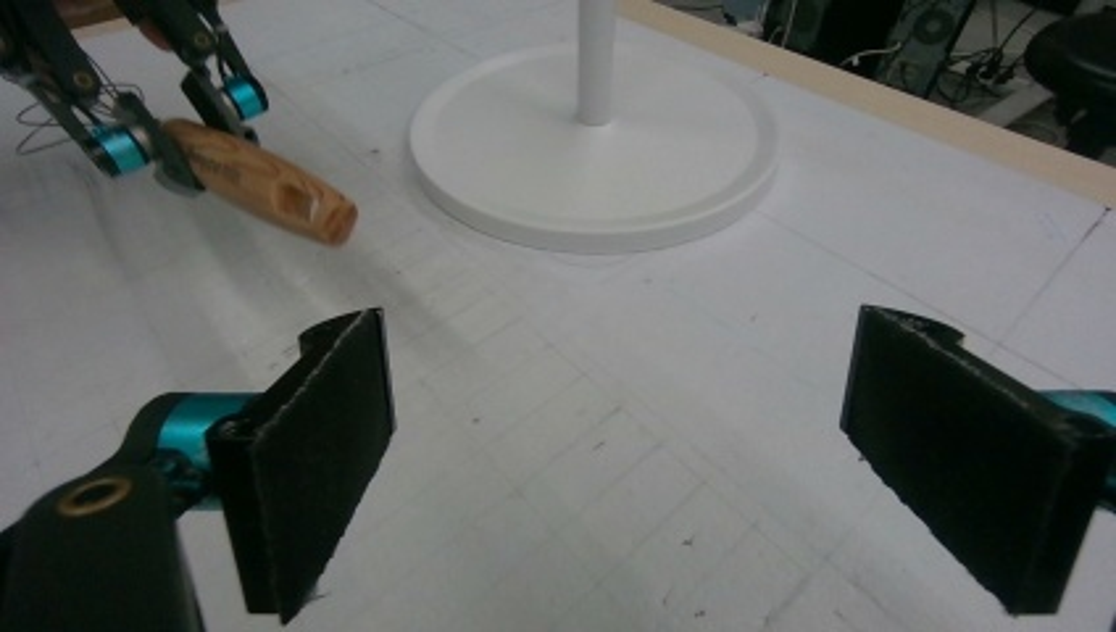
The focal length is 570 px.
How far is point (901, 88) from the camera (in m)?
1.380
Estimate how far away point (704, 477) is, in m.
0.183
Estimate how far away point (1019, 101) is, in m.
1.416
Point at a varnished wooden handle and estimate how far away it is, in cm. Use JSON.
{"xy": [243, 172], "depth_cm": 19.9}
